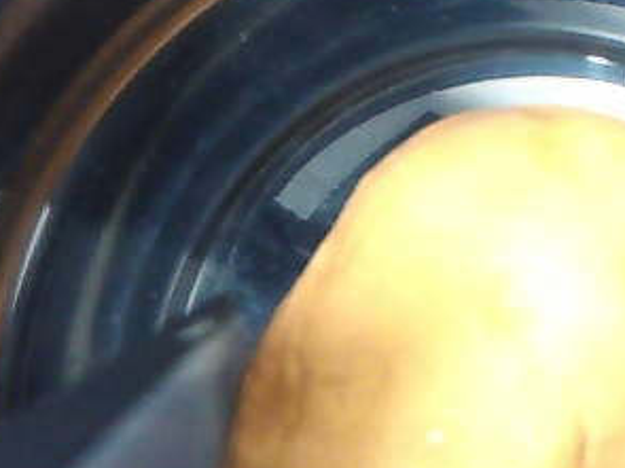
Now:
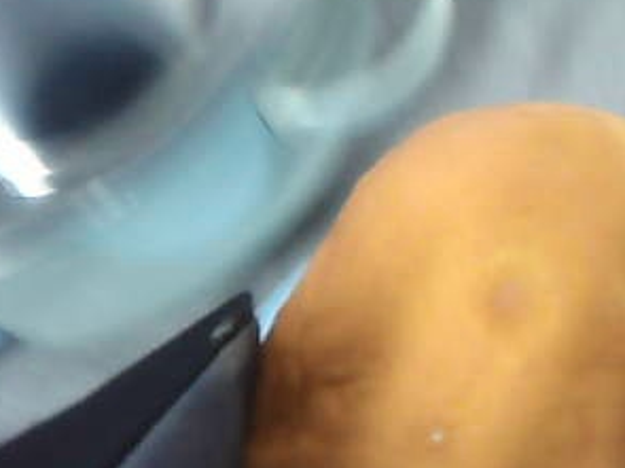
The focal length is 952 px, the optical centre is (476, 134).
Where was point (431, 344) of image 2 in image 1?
moved
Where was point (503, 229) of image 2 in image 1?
moved
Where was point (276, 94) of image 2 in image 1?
out of view
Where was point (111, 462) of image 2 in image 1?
on the gripper
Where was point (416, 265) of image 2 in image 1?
moved
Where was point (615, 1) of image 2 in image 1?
out of view
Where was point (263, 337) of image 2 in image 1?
on the gripper
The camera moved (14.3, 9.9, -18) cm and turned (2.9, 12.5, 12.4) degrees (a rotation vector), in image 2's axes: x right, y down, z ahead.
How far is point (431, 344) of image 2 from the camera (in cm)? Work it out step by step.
In image 1: it moved, so can't triangulate
Depth ≈ 10.6 cm
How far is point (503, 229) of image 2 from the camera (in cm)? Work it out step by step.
In image 1: it moved, so can't triangulate
Depth ≈ 11.2 cm
